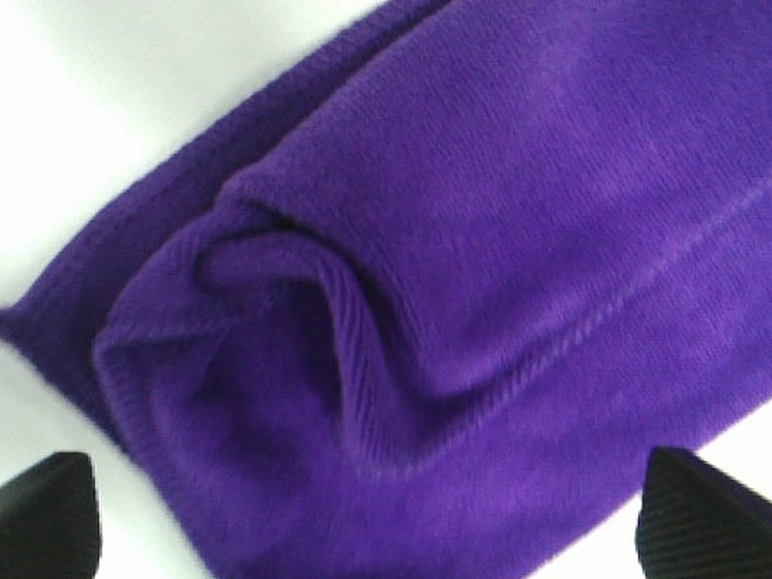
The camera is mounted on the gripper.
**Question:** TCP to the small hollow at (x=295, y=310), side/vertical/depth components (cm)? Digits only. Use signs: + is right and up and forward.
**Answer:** [-1.8, +1.1, +6.4]

